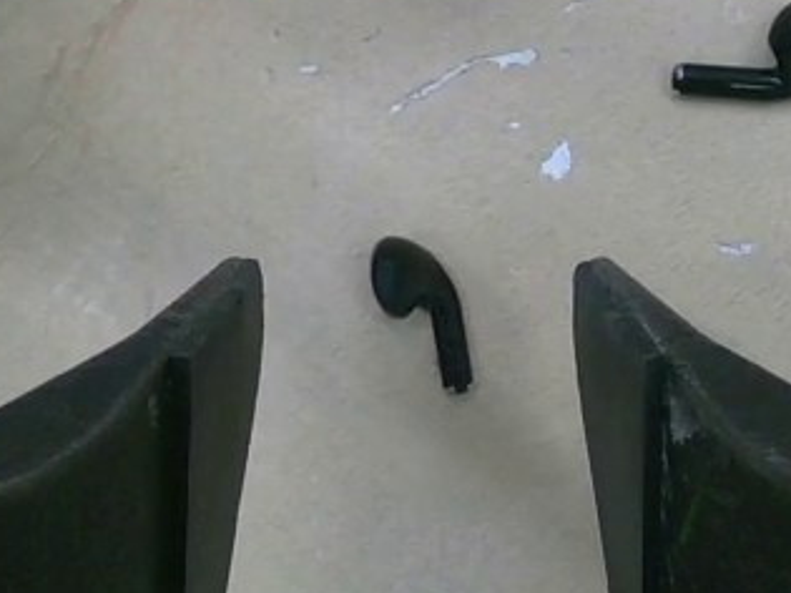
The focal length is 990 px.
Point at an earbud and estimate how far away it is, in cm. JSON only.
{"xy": [413, 282], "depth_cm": 19.0}
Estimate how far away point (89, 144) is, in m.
0.208
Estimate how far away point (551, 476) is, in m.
0.189
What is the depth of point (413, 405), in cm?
19.4
